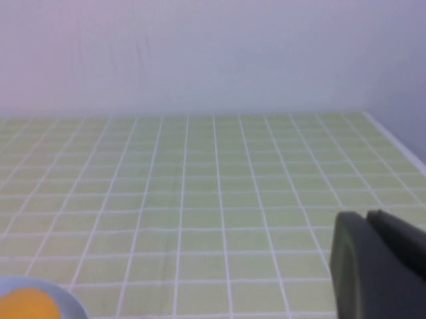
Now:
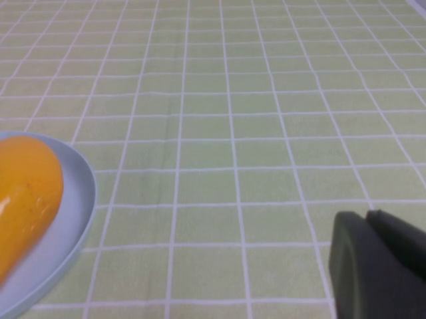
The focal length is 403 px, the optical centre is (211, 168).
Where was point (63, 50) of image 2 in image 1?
[69, 185]
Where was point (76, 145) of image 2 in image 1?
[75, 288]
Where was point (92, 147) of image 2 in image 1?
[91, 289]
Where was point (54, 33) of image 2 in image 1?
[61, 167]
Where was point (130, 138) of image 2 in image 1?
[128, 279]
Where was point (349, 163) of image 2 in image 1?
hidden
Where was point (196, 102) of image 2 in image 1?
[193, 238]
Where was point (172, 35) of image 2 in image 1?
[170, 168]
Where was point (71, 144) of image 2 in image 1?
[70, 288]
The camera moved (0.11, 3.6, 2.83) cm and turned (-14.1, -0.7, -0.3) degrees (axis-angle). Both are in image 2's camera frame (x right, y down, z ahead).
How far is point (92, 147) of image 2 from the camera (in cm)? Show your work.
Match in image 1: (91, 289)
Lens distortion: small
Corrected for the turn = (91, 289) rotated by (14.1, 0.7, 0.3) degrees = (101, 186)
Shift in y = 186 - 147 = 39 px
Pixels from centre = 186 - 168 = 18 px
Depth = (focal length * move down - pixels from centre * move ahead) / shift = (403 * 3.6 - 18 * 2.83) / 39 = (1450.8 - 50.94) / 39 = 1399.86 / 39 = 35.9 cm
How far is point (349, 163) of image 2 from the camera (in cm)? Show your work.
Match in image 1: hidden, so can't triangulate
Estimated depth ~ 35.0 cm
